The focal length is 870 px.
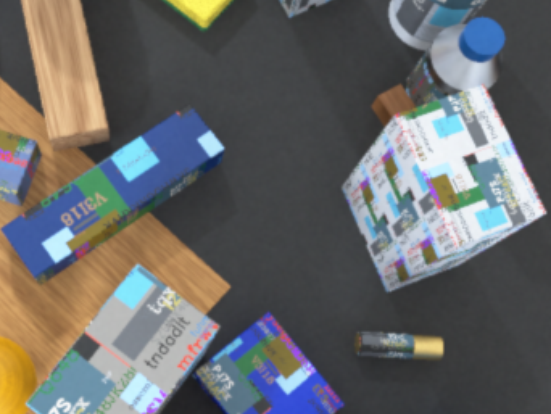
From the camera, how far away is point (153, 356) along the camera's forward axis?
0.503 m

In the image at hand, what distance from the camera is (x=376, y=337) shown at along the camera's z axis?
0.671 meters

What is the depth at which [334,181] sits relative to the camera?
718 mm

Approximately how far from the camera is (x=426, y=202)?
22.19 inches

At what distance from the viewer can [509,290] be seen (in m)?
0.714
